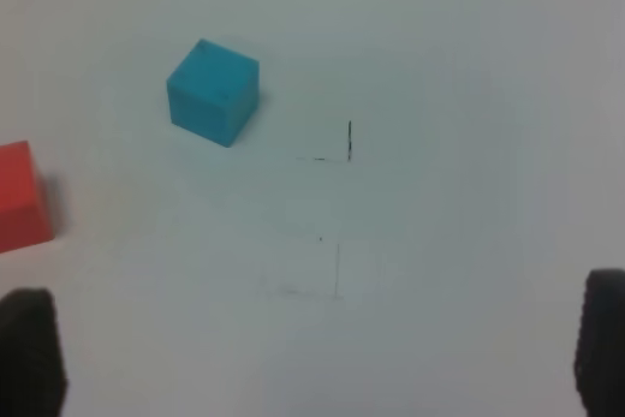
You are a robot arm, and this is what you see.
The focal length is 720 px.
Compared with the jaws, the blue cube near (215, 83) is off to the left.
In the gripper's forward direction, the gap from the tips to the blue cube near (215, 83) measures 0.30 m.
